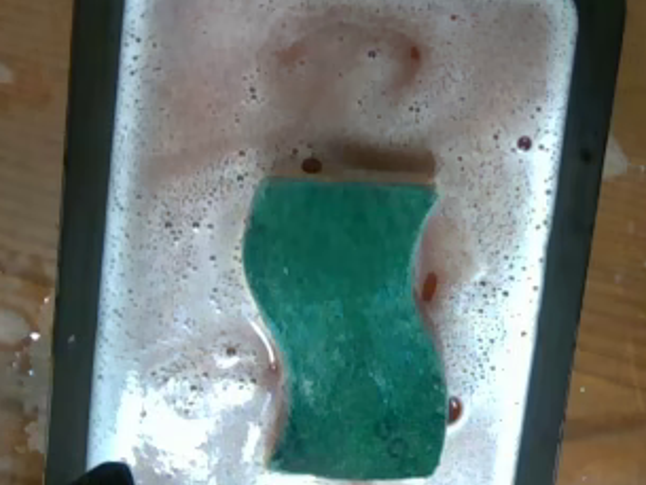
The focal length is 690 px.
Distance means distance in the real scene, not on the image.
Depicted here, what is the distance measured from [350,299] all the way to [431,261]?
0.040 metres

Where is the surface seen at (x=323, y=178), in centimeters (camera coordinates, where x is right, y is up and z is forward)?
(0.1, 2.5, 27.4)

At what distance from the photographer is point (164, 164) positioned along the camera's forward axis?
27.1cm

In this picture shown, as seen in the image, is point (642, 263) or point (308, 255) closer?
point (308, 255)

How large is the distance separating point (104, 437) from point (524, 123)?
20.6cm

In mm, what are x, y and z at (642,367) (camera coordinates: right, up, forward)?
(143, -56, 290)

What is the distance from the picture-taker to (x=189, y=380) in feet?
0.915

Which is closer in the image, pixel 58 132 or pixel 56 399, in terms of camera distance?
pixel 56 399

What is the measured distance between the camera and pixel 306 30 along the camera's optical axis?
0.879ft

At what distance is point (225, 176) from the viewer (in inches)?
10.74

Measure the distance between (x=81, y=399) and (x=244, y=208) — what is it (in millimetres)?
93

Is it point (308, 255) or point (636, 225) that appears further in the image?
point (636, 225)

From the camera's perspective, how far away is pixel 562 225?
267 mm

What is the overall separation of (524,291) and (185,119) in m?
0.149

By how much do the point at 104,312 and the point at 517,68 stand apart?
7.33 inches

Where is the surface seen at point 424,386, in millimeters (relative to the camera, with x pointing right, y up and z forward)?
(39, -55, 259)

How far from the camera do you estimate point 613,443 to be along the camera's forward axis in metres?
0.293

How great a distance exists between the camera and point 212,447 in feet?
0.925

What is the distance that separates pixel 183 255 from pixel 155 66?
7.1 cm

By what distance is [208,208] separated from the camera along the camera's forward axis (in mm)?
273

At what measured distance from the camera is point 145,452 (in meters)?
0.281
